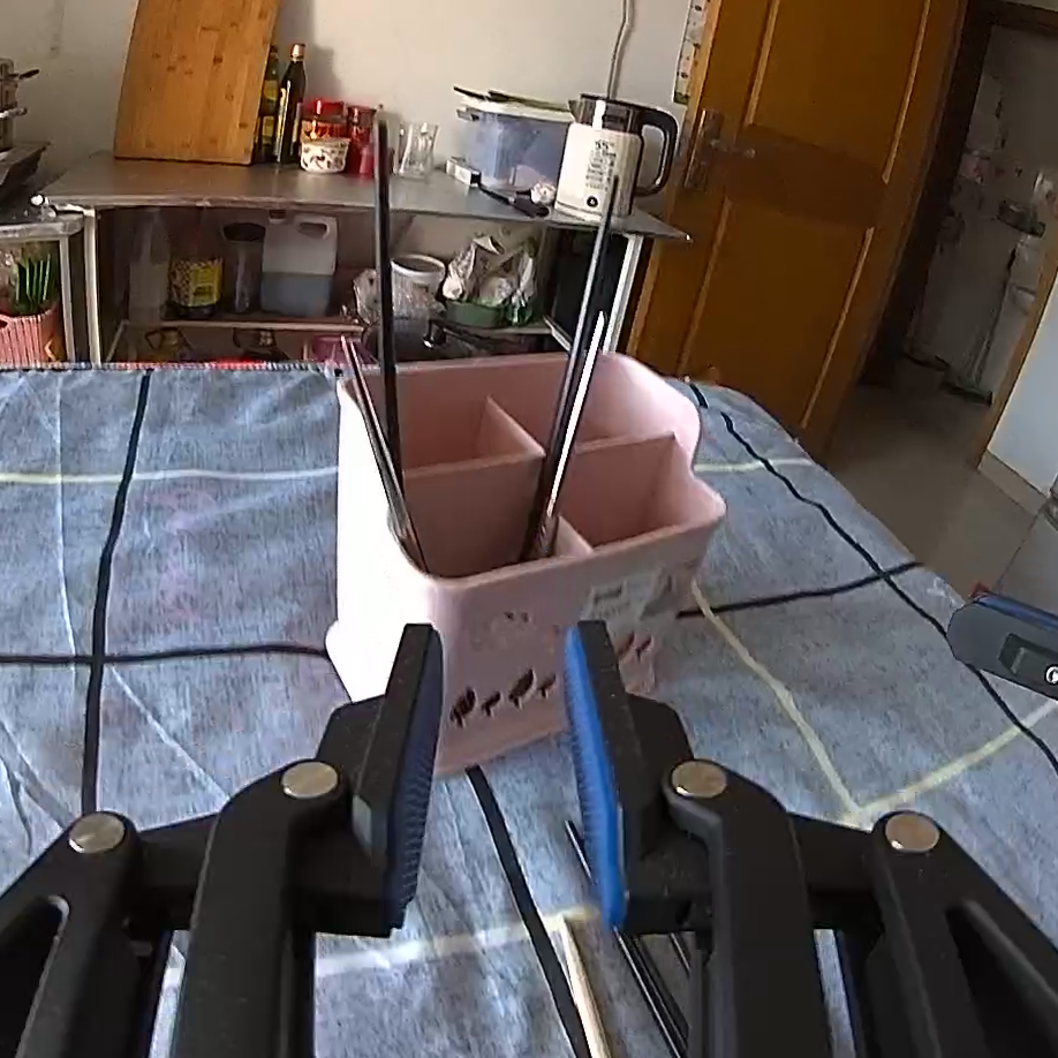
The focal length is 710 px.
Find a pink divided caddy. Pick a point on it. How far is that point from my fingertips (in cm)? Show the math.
Where the fingertips would meet: pixel (497, 646), depth ≈ 13.1 cm
Pink divided caddy: pixel (511, 591), depth ≈ 23.6 cm
Ahead = object depth - fingertip depth = 23.6 - 13.1 = 10.5 cm
Right of the fingertips ≈ 0.4 cm
Down from the fingertips ≈ 0.9 cm
Distance = √(ahead² + right² + down²) = √(10.5² + 0.4² + 0.9²) = 10.5 cm
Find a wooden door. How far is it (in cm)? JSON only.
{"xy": [807, 106], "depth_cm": 134.5}
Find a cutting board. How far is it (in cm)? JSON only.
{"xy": [198, 61], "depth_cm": 118.2}
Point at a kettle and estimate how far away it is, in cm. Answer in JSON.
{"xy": [614, 159], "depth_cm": 119.3}
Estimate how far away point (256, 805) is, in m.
0.07
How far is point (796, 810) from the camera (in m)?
0.28
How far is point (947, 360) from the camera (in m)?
3.27
